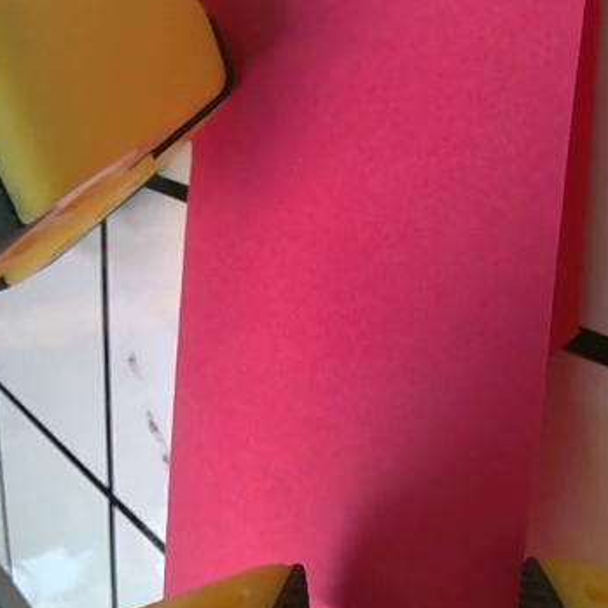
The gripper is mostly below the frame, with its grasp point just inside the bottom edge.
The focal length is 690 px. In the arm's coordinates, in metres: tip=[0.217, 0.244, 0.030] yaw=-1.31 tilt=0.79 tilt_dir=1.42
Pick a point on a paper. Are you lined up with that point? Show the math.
Paper: pixel (373, 268)
Where the gripper would land if it went straight down: (481, 557)
Offset right in the picture ≈ -0.022 m
Offset up in the picture ≈ 0.042 m
Picture right, in the arm's axes = (cos(yaw), sin(yaw)) = (cos(-1.31), sin(-1.31)) = (0.258, -0.966)
Picture up, in the arm's axes = (-sin(yaw), cos(yaw)) = (0.966, 0.258)
Move = offset right × picture right + offset up × picture up = -0.022 × (0.258, -0.966) + 0.042 × (0.966, 0.258) = (0.035, 0.032) m
Target = tip + move = (0.217, 0.244) + (0.035, 0.032) = (0.252, 0.276) m
Length of the move = √(0.035² + 0.032²) = 0.047 m
Lined up (within 0.02 m)? 0.047 ≥ 0.02, so no
